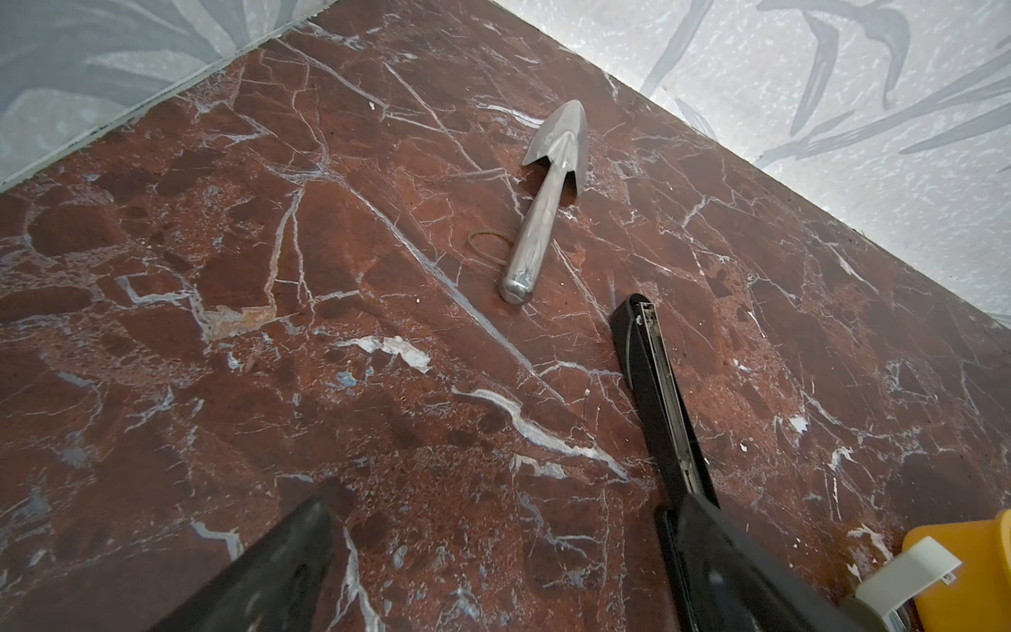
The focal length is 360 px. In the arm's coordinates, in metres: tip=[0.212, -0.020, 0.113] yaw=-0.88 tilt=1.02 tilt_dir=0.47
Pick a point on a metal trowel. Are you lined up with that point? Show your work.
Metal trowel: pixel (546, 201)
Spot straight below the gripper: (428, 526)
Offset right in the picture ≈ 0.068 m
Offset up in the picture ≈ 0.212 m
Picture right, in the arm's axes = (cos(yaw), sin(yaw)) = (cos(-0.88), sin(-0.88)) = (0.637, -0.771)
Picture up, in the arm's axes = (-sin(yaw), cos(yaw)) = (0.771, 0.637)
Move = offset right × picture right + offset up × picture up = 0.068 × (0.637, -0.771) + 0.212 × (0.771, 0.637) = (0.207, 0.083) m
New position = tip + move = (0.212, -0.020) + (0.207, 0.083) = (0.419, 0.063) m
Distance to move = √(0.207² + 0.083²) = 0.223 m
Lined up (within 0.02 m)? 0.223 ≥ 0.02, so no
